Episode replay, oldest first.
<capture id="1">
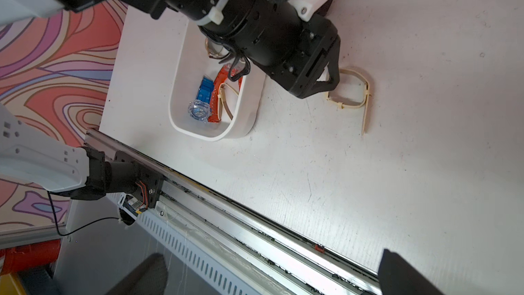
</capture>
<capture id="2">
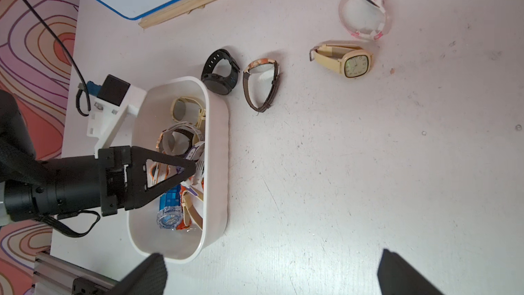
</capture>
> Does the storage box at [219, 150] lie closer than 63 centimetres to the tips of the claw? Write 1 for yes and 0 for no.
1
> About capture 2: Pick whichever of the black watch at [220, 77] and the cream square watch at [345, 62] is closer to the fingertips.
the cream square watch
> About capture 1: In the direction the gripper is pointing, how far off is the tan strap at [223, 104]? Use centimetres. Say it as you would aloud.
thirty-two centimetres
